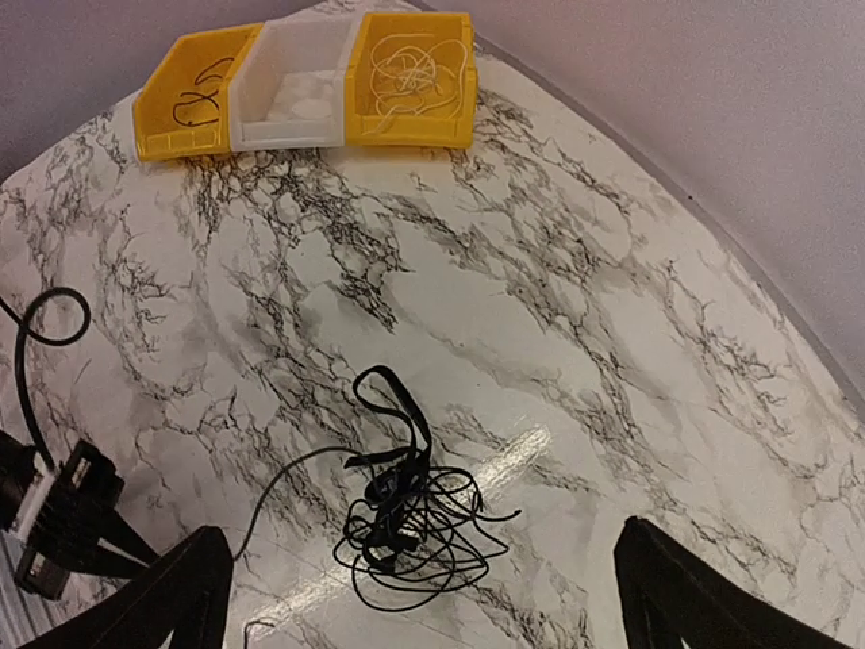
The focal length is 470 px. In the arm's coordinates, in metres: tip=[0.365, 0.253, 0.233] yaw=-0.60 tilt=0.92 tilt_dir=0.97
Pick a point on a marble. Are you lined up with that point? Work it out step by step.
Marble: pixel (589, 354)
Going straight down, the gripper lands at: (425, 544)
Offset right in the picture ≈ 0.133 m
Offset up in the picture ≈ 0.137 m
Picture right, in the arm's axes = (cos(yaw), sin(yaw)) = (cos(-0.60), sin(-0.60)) = (0.825, -0.565)
Picture up, in the arm's axes = (-sin(yaw), cos(yaw)) = (0.565, 0.825)
Move = offset right * picture right + offset up * picture up = 0.133 * (0.825, -0.565) + 0.137 * (0.565, 0.825) = (0.187, 0.038) m
Goal = tip + move = (0.365, 0.253) + (0.187, 0.038) = (0.552, 0.291) m
Length of the move = sqrt(0.187^2 + 0.038^2) = 0.191 m
Lined up (within 0.02 m)? 0.191 >= 0.02, so no
